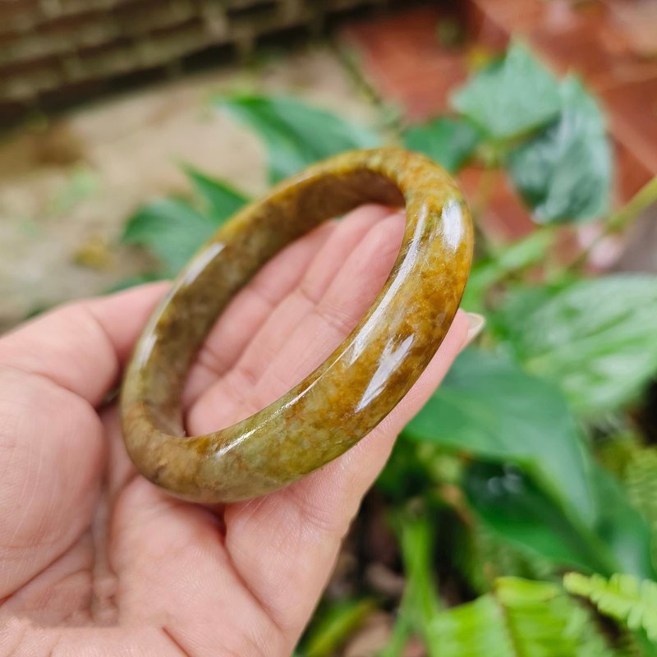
Please tell me how long the jade bangle located at [342, 372] is. 2.8 inches
